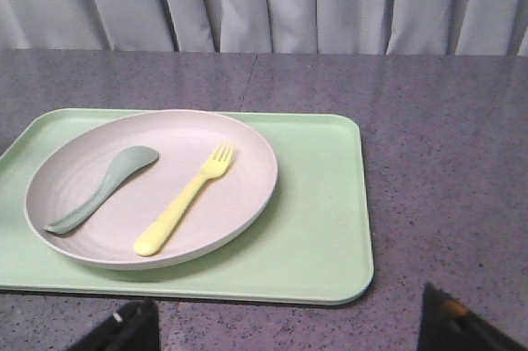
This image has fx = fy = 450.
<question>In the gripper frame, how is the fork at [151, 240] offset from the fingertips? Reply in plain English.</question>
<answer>In the tool frame, the offset from the fingertips to the fork at [151, 240] is 11.1 cm to the left, 8.7 cm down and 24.5 cm forward.</answer>
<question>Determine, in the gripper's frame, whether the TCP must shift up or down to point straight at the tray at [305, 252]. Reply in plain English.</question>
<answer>To aim directly at the tray at [305, 252], the end effector must shift, in its own frame, down.</answer>
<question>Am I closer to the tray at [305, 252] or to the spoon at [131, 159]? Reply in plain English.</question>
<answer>Go with the tray.</answer>
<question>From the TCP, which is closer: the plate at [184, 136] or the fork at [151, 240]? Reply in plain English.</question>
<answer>Closer one's the fork.</answer>
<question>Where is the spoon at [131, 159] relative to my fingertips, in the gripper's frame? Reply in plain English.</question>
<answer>The gripper should go 15.2 cm to the left, 4.2 cm down and 34.2 cm forward.</answer>
